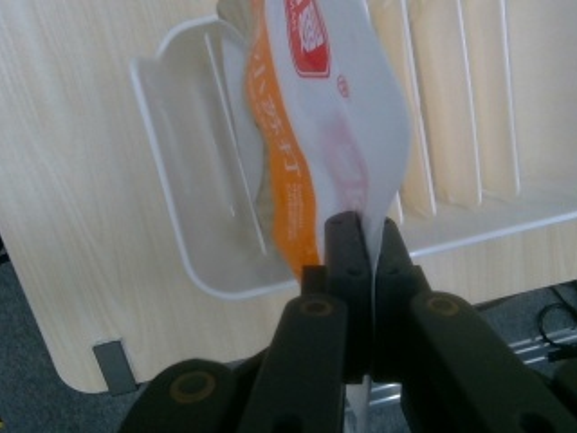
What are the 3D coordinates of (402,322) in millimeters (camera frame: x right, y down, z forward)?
(22, 20, 74)

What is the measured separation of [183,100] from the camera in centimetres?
25.5

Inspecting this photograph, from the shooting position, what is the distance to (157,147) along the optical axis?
19.1 cm

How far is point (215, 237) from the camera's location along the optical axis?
27.5 cm

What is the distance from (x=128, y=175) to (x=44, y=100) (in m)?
0.07

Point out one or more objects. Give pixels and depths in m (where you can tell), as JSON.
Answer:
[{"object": "white ribbed plastic tray", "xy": [568, 193], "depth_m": 0.214}, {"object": "pouch", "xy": [327, 136]}]

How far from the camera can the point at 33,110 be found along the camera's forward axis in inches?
10.62

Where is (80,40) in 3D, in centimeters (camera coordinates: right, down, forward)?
(-13.3, -11.3, 26.2)

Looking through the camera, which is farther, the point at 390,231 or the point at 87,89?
the point at 87,89

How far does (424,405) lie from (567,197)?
0.21 meters

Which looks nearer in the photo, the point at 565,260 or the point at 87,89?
the point at 87,89

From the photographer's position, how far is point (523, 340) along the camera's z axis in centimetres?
105.1

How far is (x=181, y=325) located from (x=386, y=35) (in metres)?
0.25

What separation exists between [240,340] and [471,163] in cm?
21.4

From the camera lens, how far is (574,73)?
0.20 metres

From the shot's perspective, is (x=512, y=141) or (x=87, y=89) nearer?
(x=512, y=141)

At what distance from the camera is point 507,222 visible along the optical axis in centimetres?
20.9

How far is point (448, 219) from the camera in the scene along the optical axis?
242 mm
